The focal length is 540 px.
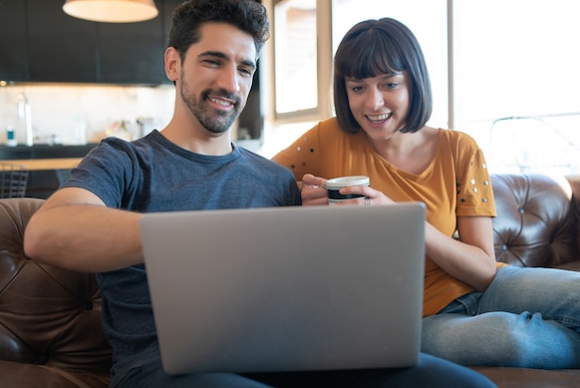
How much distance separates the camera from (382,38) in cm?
148

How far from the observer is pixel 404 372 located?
3.11 ft

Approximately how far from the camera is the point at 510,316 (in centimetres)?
132

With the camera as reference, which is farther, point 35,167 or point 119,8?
point 35,167

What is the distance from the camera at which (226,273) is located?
0.72 meters

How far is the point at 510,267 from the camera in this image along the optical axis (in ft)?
5.14

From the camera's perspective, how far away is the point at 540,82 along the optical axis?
11.0 feet

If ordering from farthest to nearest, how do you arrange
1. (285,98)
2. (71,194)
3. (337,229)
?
(285,98) → (71,194) → (337,229)

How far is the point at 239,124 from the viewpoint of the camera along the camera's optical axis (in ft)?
21.4

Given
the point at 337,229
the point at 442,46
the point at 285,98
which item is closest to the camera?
the point at 337,229

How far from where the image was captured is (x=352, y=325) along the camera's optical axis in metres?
0.76

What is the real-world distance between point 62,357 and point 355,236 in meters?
1.00

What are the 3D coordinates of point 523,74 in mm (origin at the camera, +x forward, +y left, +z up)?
(3456, -1481, 758)

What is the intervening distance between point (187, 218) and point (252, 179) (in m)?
0.70

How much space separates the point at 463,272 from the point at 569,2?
2.46 metres

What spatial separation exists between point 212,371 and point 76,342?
70 cm

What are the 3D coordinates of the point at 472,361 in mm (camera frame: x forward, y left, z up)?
(1287, -434, -398)

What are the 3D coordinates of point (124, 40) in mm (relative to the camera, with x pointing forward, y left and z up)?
(5582, 1706, 1578)

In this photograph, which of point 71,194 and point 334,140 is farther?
point 334,140

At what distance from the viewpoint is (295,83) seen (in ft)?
18.8

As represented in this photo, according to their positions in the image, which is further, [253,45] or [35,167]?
[35,167]

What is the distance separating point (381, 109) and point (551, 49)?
2.29 meters

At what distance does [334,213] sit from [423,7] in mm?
3691
